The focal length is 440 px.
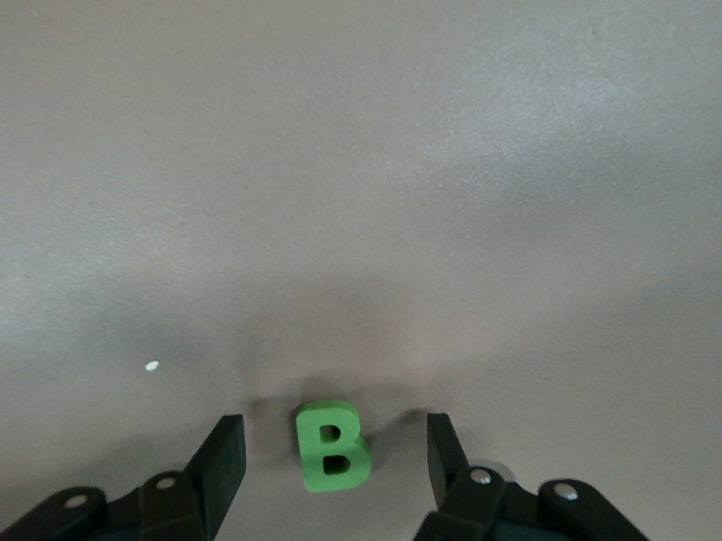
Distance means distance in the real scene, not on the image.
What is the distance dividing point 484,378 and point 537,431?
0.096 ft

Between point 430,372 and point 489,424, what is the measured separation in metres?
0.03

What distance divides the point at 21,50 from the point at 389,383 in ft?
0.57

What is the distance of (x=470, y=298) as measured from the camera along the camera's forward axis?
158 mm

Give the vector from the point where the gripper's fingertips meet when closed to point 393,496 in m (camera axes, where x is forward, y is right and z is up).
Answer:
(0.002, 0.022, -0.026)

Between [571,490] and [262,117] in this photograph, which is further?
[262,117]

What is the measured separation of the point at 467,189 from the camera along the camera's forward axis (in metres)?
0.15

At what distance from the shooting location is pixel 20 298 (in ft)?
0.52

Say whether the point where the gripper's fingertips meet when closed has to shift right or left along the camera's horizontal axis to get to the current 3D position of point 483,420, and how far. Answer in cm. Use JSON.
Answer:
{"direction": "right", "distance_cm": 5.6}

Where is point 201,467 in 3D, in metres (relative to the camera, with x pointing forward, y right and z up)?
(0.120, -0.045, -0.054)

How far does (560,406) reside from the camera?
6.39 inches

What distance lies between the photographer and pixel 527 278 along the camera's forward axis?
0.16 metres

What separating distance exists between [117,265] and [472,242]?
0.13 m

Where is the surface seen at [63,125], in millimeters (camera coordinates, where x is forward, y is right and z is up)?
(151, -105, 51)

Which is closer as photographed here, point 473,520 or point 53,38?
point 473,520

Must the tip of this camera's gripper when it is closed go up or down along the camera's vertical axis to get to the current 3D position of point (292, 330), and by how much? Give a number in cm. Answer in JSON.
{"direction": "up", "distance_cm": 3.8}

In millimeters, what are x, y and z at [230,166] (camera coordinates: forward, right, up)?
(153, -47, 37)

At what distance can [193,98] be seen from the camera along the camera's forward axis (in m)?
0.15

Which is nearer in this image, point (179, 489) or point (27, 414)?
point (179, 489)

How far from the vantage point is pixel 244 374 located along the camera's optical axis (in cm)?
16.1

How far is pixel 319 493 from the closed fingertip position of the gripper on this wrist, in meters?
0.03

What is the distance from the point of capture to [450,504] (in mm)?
98

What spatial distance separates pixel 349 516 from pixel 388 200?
121 millimetres

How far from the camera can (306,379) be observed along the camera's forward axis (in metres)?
0.16
